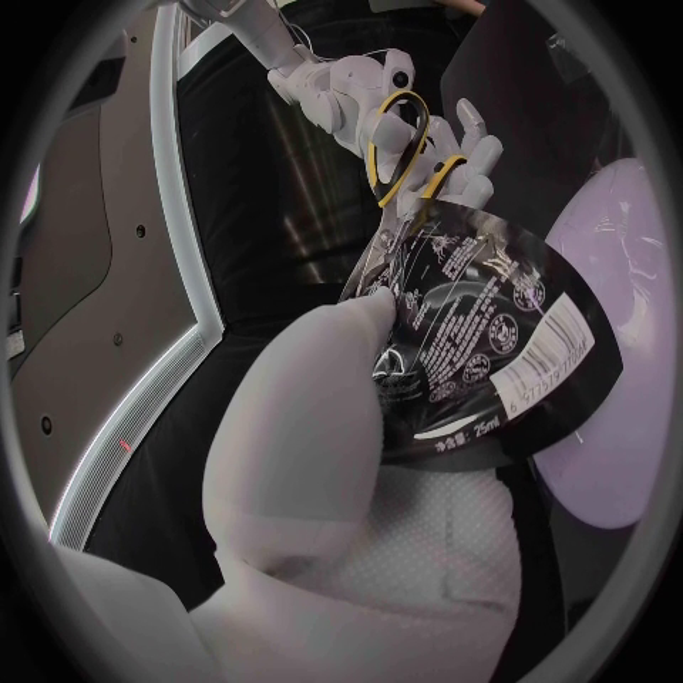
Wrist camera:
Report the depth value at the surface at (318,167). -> 880 millimetres
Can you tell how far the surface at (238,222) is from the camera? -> 1069 millimetres
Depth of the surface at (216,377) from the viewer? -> 1061 millimetres
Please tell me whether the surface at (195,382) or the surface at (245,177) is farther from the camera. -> the surface at (195,382)
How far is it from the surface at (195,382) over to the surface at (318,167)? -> 1307 millimetres
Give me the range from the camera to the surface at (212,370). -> 1123 millimetres
